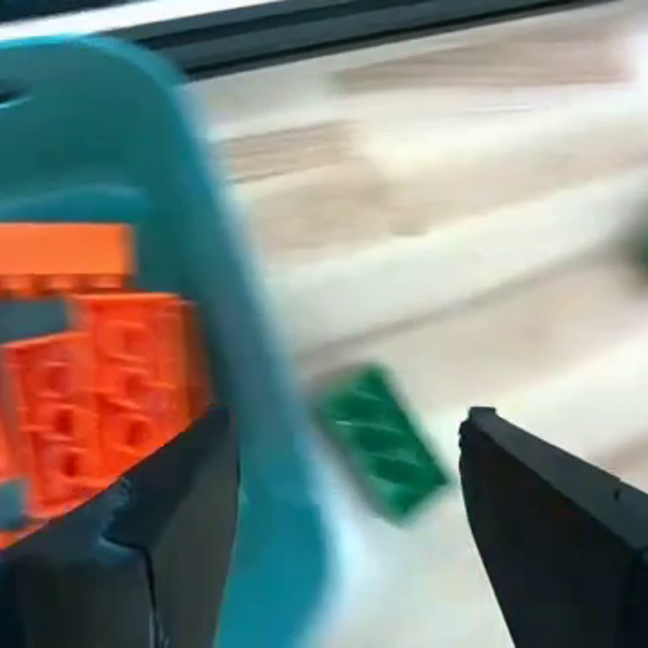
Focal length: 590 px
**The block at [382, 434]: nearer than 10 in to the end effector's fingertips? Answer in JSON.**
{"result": true}

